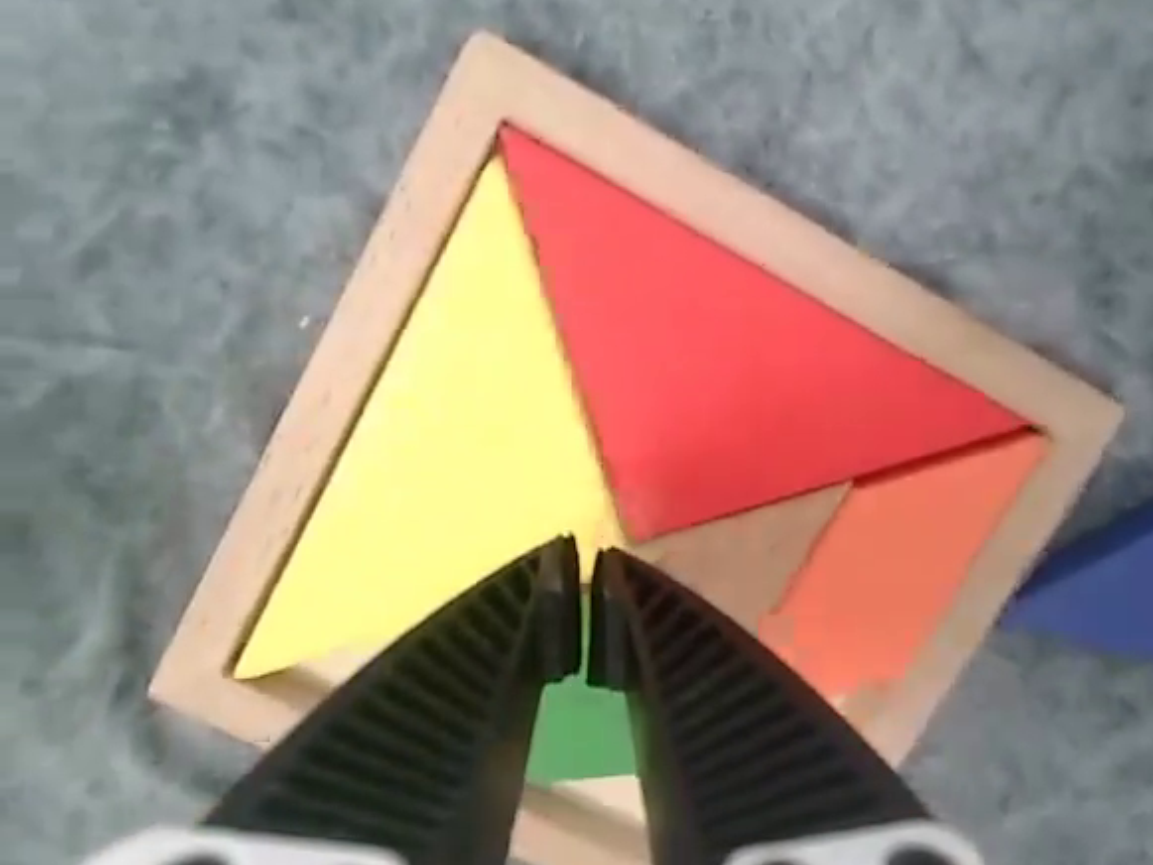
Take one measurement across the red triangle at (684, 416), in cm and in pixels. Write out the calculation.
Real span ≈ 4.8 cm
Endpoints: (624, 522), (767, 273)
Span in the image = √((767 - 624)² + (522 - 273)²) = 287 px
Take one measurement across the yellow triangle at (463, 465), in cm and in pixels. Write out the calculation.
Real span ≈ 4.9 cm
Endpoints: (362, 415), (622, 544)
Span in the image = √((622 - 362)² + (544 - 415)²) = 290 px
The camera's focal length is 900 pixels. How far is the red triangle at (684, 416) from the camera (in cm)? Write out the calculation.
Distance = focal length · real span / span in the image = 900 · 4.8 / 287 = 15.1 cm
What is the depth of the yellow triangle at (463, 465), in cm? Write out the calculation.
Distance = focal length · real span / span in the image = 900 · 4.9 / 290 = 15.2 cm
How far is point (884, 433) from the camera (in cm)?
15.5
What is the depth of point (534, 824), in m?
0.168
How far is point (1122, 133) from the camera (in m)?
0.154
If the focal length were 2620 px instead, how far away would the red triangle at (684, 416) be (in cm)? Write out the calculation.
Distance = focal length · real span / span in the image = 2620 · 4.8 / 287 = 43.8 cm
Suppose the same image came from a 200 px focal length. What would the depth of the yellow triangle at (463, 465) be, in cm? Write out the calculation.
Distance = focal length · real span / span in the image = 200 · 4.9 / 290 = 3.4 cm
